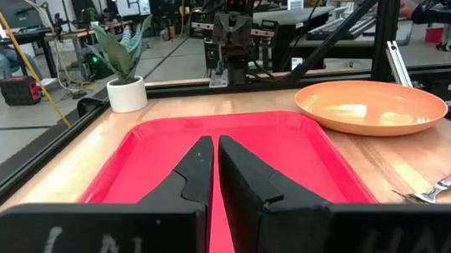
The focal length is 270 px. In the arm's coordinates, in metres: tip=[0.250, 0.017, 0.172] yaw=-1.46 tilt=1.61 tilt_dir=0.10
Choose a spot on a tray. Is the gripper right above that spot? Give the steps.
Tray: pixel (280, 135)
Where the gripper would land: below the picture
Error right in the picture: about 0.134 m
Error up in the picture: about 0.354 m
Picture right, in the arm's axes = (cos(yaw), sin(yaw)) = (cos(-1.46), sin(-1.46)) = (0.111, -0.994)
Picture up, in the arm's axes = (-sin(yaw), cos(yaw)) = (0.994, 0.111)
Move = error right * picture right + error up * picture up = 0.134 * (0.111, -0.994) + 0.354 * (0.994, 0.111) = (0.367, -0.094) m
New position = tip + move = (0.250, 0.017) + (0.367, -0.094) = (0.617, -0.077) m
Distance to move = sqrt(0.367^2 + (-0.094)^2) = 0.379 m
Lined up (within 0.02 m)? 0.379 >= 0.02, so no
